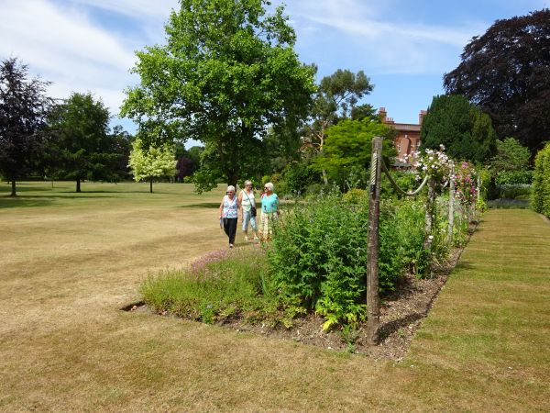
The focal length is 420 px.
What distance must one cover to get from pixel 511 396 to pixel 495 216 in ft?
64.1

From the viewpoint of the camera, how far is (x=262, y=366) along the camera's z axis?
412cm

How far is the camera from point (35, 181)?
78000 mm

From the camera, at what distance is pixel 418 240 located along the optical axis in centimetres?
750

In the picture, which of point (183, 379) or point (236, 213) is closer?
point (183, 379)

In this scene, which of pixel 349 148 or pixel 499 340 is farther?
pixel 349 148

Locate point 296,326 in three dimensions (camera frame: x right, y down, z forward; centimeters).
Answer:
(26, 147, 511)

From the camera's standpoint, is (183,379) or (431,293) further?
(431,293)

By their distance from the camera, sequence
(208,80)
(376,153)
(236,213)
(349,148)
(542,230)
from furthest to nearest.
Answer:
(349,148) → (208,80) → (542,230) → (236,213) → (376,153)

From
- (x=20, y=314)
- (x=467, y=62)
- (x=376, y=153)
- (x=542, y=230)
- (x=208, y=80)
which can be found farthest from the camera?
(x=467, y=62)

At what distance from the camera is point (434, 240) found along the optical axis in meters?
8.77

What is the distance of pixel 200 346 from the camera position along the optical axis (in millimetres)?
4605

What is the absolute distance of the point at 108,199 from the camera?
1350 inches

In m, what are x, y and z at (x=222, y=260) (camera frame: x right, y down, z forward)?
(-0.85, 0.87, 6.74)

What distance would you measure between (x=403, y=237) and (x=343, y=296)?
2.63 metres

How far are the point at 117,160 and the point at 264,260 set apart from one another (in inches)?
1857

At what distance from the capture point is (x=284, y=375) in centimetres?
393

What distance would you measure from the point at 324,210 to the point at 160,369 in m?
3.01

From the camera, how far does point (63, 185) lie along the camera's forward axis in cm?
6309

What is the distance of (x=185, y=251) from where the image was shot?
10.7 m

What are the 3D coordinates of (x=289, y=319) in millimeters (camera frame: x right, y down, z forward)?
(173, 1377, 5062)

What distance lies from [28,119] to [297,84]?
76.0 feet

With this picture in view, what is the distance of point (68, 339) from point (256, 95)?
823 inches
